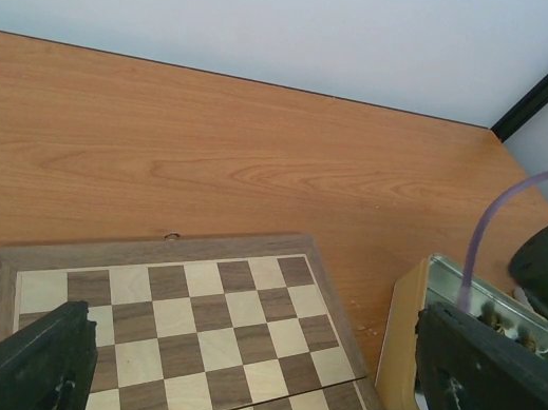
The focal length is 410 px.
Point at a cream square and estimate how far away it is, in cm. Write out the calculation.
Pixel: (138, 357)
Endpoints: (116, 365), (160, 360)
Size in pixels = √((160 - 116)² + (365 - 360)²) = 44 px
True size ≈ 3.0 cm
Depth = focal length × true size / size in pixels = 410 × 3.0 / 44 = 28.0 cm
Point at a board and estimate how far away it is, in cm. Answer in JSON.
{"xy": [225, 336], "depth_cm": 32.5}
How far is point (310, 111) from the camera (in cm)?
63.1
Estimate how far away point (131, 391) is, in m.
0.275
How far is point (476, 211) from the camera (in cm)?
61.6
